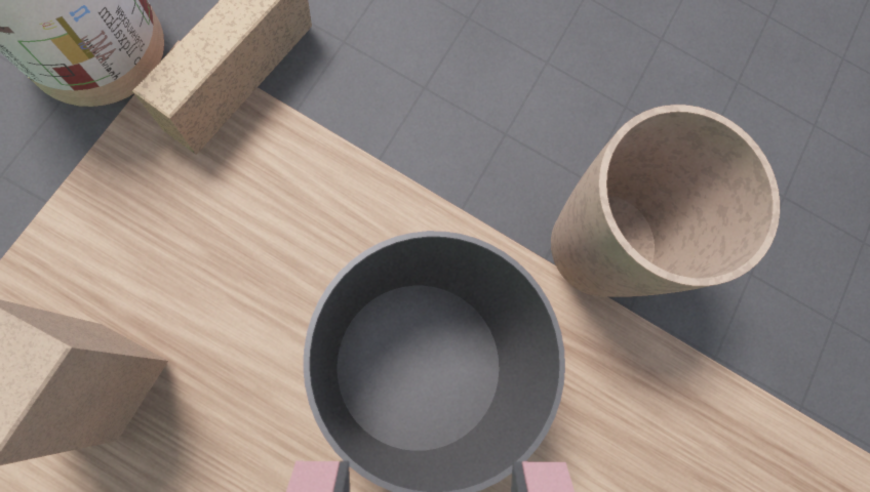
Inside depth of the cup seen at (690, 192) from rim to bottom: 72 millimeters
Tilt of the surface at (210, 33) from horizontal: 0°
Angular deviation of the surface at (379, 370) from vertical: 90°
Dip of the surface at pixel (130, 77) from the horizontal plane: 90°
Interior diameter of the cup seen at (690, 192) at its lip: 57 millimeters
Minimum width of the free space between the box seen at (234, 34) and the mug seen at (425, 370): 91 millimeters
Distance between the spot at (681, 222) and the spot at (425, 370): 121 millimeters
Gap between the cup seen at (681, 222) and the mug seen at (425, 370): 26 millimeters
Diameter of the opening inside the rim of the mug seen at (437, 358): 78 millimeters
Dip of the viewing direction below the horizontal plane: 76°
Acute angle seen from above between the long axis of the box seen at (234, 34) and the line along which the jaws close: 55°
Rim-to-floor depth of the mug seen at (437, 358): 66 millimeters
